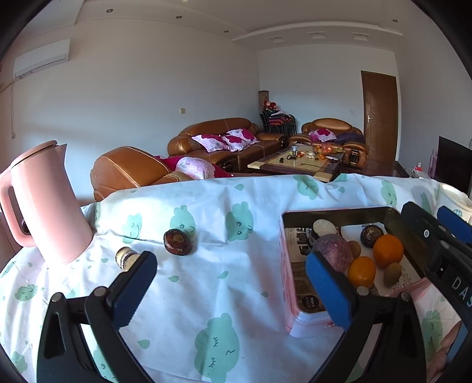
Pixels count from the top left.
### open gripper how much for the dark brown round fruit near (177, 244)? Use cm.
approx. 3.9 centimetres

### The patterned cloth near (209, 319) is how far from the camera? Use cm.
approx. 14.9 centimetres

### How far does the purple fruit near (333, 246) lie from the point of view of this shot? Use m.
approx. 0.160 metres

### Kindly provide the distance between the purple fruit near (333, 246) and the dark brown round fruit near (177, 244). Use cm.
approx. 19.3 centimetres

